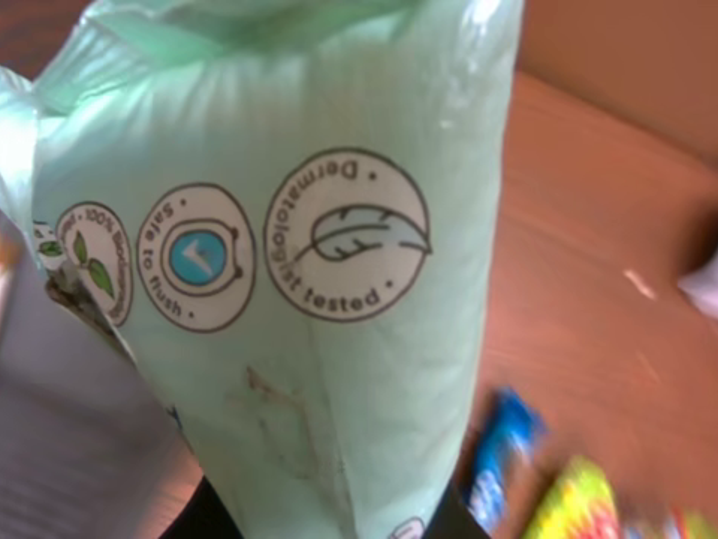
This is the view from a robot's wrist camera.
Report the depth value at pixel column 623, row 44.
497 millimeters.

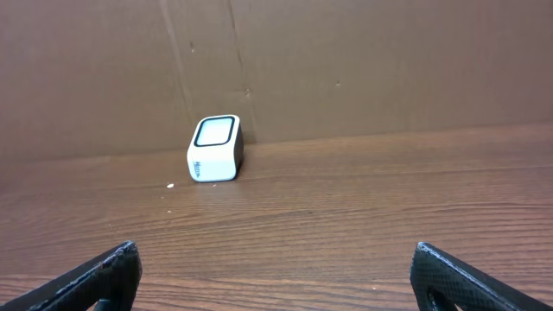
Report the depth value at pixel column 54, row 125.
728 millimeters.

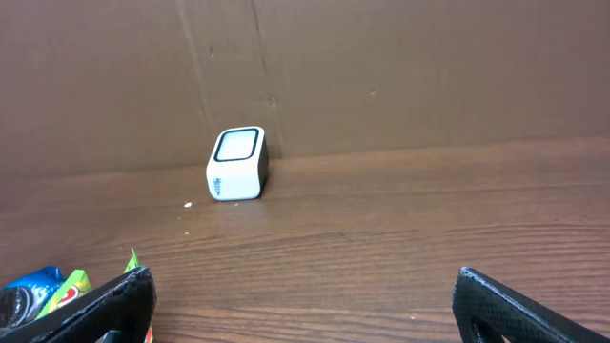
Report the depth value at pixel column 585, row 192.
402 millimeters.

